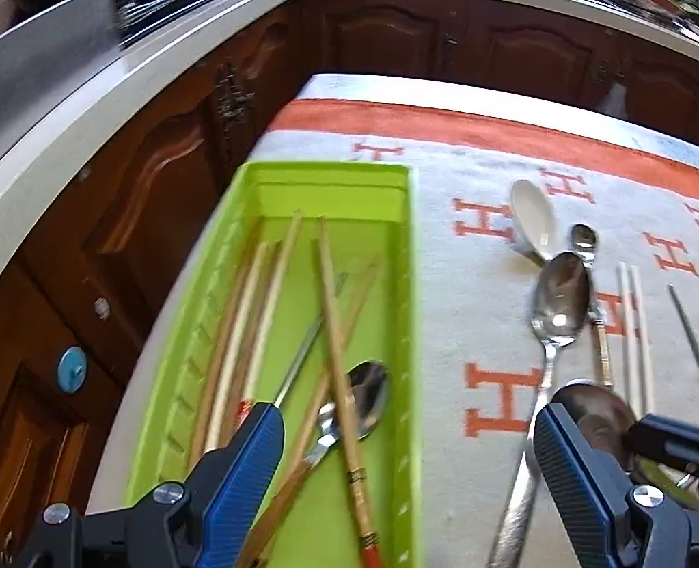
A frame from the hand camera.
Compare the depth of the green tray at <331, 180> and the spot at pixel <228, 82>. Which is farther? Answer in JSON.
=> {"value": "spot at pixel <228, 82>"}
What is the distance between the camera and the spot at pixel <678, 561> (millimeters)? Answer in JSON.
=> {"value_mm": 44}
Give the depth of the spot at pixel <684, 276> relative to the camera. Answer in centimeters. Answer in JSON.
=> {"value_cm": 26.8}
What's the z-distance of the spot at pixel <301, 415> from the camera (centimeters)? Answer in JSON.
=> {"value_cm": 20.8}
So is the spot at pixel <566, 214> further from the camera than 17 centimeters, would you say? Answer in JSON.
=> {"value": true}
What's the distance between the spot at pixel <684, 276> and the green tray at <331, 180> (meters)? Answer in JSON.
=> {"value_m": 0.297}
